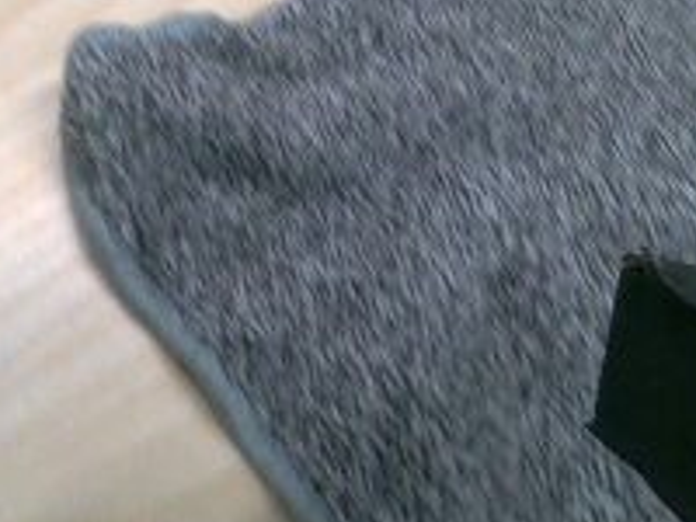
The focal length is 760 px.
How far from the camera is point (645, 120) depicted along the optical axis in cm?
21.2

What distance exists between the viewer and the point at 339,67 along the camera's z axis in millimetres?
191

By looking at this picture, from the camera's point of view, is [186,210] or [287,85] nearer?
[186,210]

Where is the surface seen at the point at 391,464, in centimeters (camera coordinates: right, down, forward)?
(0.7, 3.8, 14.8)

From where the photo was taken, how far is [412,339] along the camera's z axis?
162 mm

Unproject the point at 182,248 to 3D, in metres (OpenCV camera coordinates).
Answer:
(-0.035, -0.003, 0.155)

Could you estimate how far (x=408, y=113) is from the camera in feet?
0.624

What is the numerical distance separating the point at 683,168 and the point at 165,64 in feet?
0.431

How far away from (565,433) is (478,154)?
0.221 feet

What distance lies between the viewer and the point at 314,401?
14.9cm

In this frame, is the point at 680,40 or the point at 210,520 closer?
the point at 210,520

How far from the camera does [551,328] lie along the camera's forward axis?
0.567ft

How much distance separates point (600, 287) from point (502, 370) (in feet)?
0.111

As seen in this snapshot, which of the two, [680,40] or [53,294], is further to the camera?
[680,40]

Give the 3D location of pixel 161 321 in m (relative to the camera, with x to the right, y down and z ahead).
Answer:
(-0.037, 0.012, 0.147)

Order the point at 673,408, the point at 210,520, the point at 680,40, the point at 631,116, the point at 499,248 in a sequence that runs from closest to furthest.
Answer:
1. the point at 673,408
2. the point at 210,520
3. the point at 499,248
4. the point at 631,116
5. the point at 680,40

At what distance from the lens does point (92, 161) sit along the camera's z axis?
15.8 centimetres

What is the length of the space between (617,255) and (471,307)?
40 mm

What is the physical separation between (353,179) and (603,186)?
6.3 centimetres

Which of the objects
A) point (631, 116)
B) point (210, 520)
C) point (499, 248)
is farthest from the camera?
point (631, 116)

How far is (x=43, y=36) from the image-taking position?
170 mm

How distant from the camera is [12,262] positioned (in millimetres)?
143

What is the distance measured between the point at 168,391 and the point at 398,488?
0.153ft
